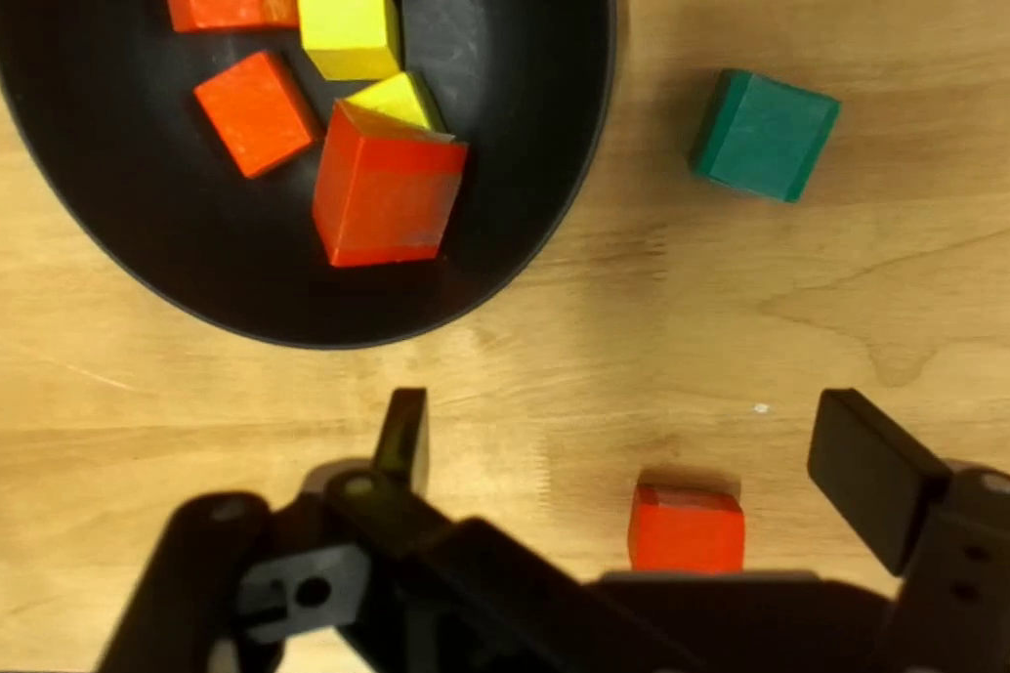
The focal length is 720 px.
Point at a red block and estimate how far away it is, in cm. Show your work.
Position in the image: (390, 169)
Opposite edges: (319, 177), (448, 219)
Size in the image = √((448 − 319)² + (219 − 177)²) = 136 px
Physical size ≈ 4.2 cm
Distance = focal length × physical size ÷ size in the image = 720 × 4.2 ÷ 136 = 22.2 cm
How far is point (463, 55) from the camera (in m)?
0.241
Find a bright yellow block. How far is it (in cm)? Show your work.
Position in the image: (351, 27)
Opposite edges: (302, 40), (399, 40)
Size in the image = 399 − 302 = 97 px
Physical size ≈ 3.0 cm
Distance = focal length × physical size ÷ size in the image = 720 × 3.0 ÷ 97 = 22.3 cm
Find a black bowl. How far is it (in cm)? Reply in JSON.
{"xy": [207, 232], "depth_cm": 24.5}
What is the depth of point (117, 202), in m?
0.228
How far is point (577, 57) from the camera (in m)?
0.199
